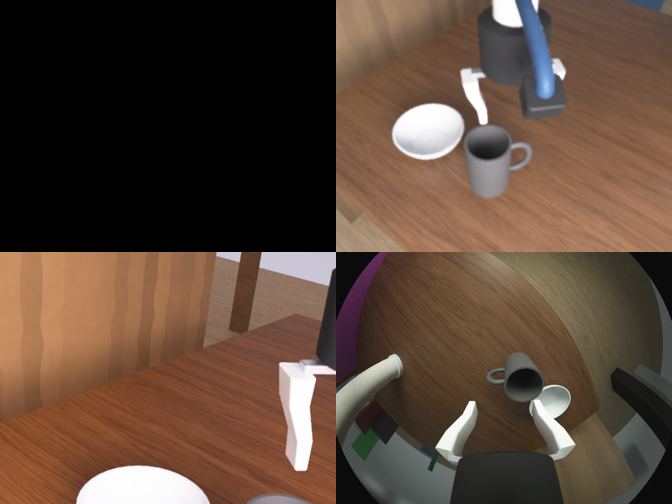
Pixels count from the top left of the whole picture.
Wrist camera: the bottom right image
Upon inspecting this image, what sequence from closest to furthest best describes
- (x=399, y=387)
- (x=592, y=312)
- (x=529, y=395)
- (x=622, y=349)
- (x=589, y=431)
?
(x=529, y=395), (x=399, y=387), (x=589, y=431), (x=592, y=312), (x=622, y=349)

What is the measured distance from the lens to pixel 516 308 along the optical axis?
0.211 m

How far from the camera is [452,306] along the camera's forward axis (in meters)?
0.206

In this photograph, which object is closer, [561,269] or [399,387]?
[399,387]

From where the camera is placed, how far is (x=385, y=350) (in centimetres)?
24.1

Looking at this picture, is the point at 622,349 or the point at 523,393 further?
the point at 622,349

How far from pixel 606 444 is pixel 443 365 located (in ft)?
2.739

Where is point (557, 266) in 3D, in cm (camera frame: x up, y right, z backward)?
(115.4, 55.1, -61.7)

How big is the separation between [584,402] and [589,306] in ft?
3.937

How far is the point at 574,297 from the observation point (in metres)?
0.762

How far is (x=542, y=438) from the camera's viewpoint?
1.333ft

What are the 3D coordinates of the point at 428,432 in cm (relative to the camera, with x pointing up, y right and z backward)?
(-28.1, -38.4, -42.5)

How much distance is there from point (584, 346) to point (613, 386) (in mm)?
1037

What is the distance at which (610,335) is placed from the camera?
0.885 meters

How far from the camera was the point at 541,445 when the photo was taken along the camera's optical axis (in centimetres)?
43.3

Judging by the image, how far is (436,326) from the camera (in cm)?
22.6

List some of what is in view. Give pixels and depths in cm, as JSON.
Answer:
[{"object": "mug", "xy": [520, 379], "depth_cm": 26.7}, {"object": "bowl", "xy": [553, 400], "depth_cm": 31.0}]

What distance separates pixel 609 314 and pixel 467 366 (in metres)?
1.719
